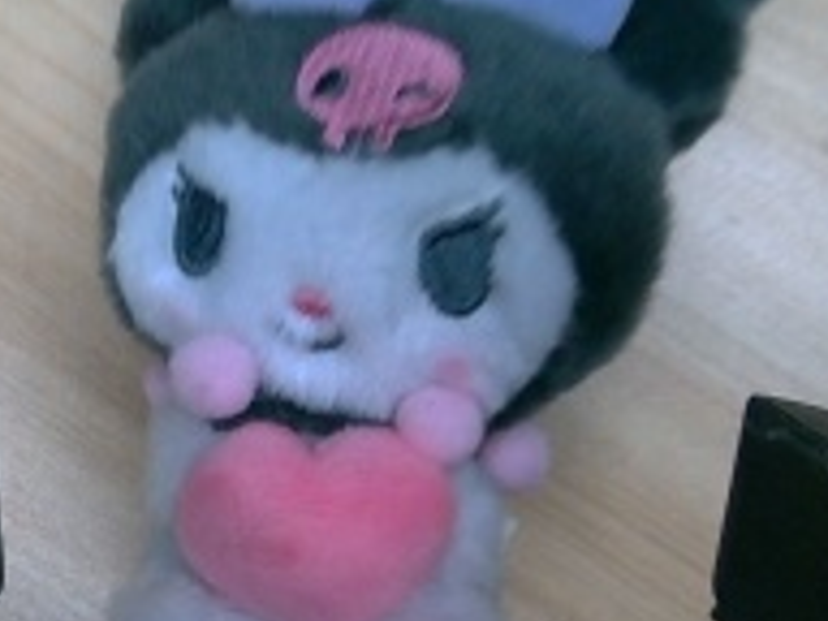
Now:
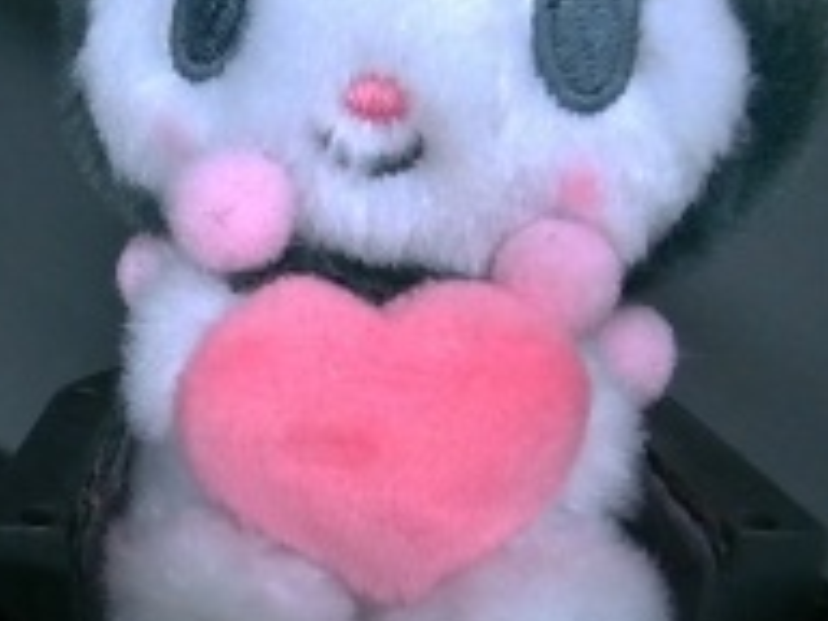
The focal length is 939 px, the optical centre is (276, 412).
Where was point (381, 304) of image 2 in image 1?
moved
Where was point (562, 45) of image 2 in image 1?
moved
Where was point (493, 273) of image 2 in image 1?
moved
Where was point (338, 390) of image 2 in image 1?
moved
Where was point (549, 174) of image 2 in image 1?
moved
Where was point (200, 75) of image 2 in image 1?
moved
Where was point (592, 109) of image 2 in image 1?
moved
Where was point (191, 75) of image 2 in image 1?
moved
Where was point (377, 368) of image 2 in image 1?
moved
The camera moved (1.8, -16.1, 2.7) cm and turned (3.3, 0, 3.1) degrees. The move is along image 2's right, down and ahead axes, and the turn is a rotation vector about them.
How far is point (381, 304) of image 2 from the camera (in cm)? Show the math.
Match in image 1: it moved, so can't triangulate
Depth ≈ 6.8 cm
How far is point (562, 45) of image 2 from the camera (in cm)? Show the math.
Match in image 1: it moved, so can't triangulate
Depth ≈ 6.3 cm
